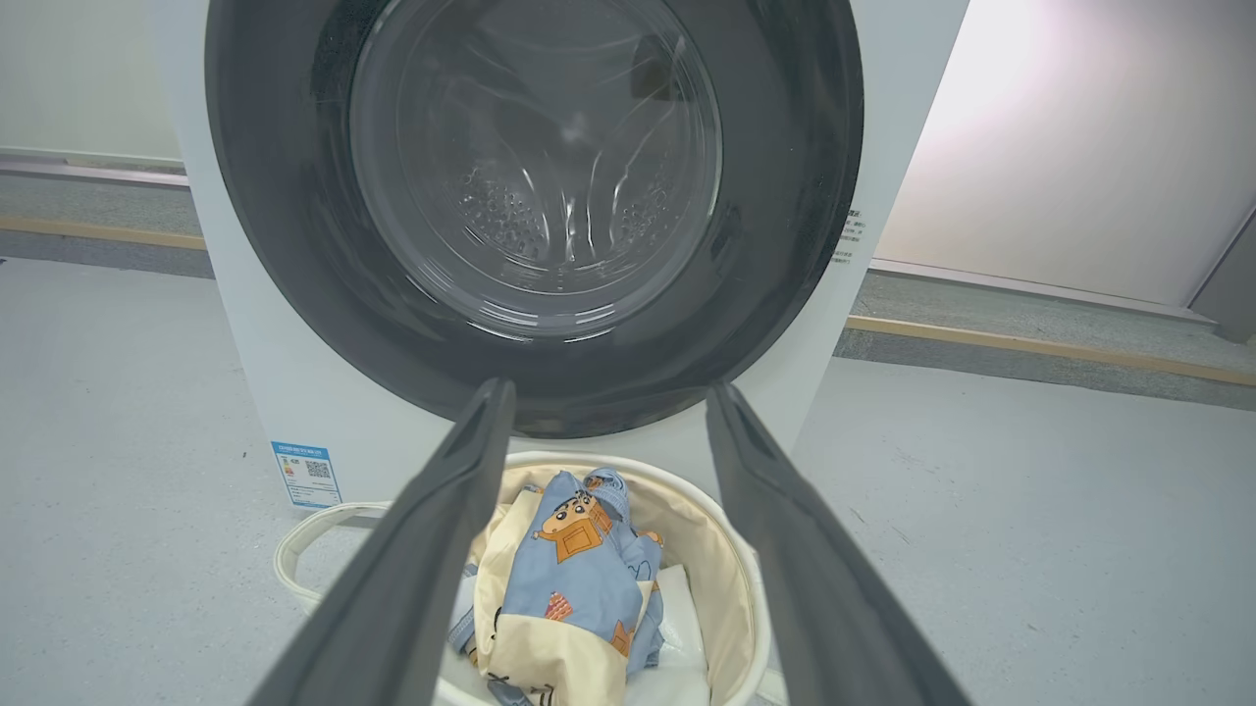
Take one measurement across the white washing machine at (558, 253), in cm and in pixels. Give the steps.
True size ≈ 59.4 cm
Endpoints: (210, 253), (871, 253)
Apparent size = 871 - 210 = 661 px
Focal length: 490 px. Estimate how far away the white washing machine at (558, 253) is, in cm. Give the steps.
Depth = focal length * true size / apparent size = 490 * 59.4 / 661 = 44.0 cm
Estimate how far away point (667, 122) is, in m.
0.382
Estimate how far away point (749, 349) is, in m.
0.437
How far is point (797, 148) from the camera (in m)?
0.352
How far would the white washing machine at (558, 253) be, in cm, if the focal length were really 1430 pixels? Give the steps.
Depth = focal length * true size / apparent size = 1430 * 59.4 / 661 = 128.5 cm
